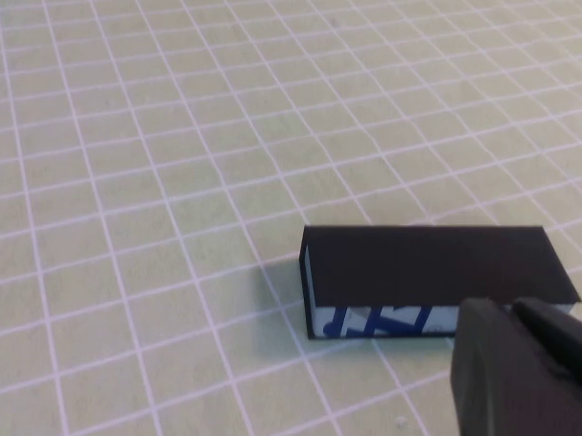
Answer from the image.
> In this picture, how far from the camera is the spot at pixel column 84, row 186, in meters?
0.456 m
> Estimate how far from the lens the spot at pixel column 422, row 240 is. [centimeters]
38.7 cm
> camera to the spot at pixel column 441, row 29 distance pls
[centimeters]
67.6 cm
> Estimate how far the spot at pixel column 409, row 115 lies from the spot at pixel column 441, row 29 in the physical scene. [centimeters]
17.7 cm
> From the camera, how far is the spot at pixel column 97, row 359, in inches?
14.1 in
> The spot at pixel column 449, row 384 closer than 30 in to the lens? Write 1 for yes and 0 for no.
1
